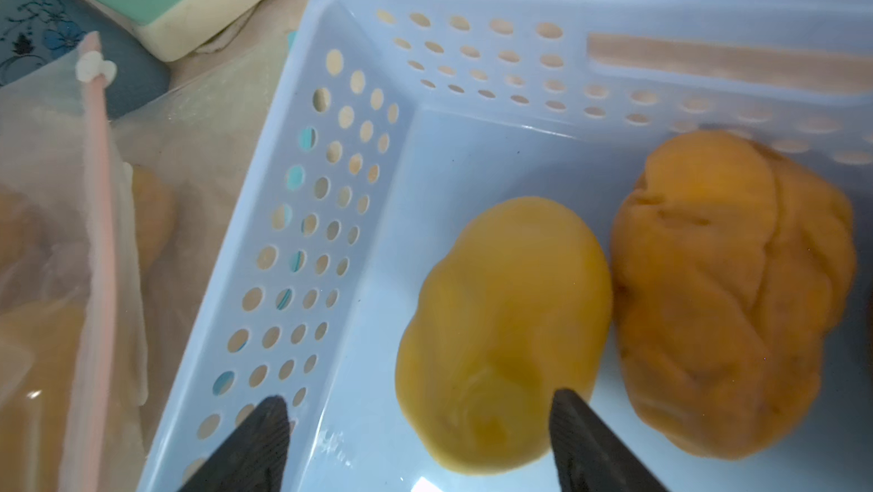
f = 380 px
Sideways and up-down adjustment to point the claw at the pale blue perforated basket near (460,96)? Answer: right by 1.7 centimeters / up by 5.1 centimeters
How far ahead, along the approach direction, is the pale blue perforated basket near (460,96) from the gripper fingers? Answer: approximately 11.2 centimeters
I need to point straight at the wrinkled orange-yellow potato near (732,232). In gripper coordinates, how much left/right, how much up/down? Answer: right by 8.1 centimeters / up by 3.7 centimeters
